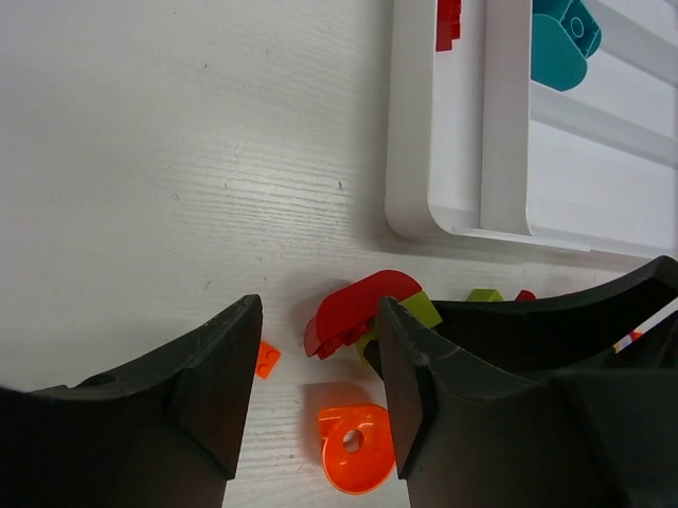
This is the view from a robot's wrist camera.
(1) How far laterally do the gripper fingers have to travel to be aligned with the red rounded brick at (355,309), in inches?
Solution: 0.5 in right, approximately.
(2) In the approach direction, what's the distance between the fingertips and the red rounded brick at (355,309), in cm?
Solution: That'd be 2.6 cm.
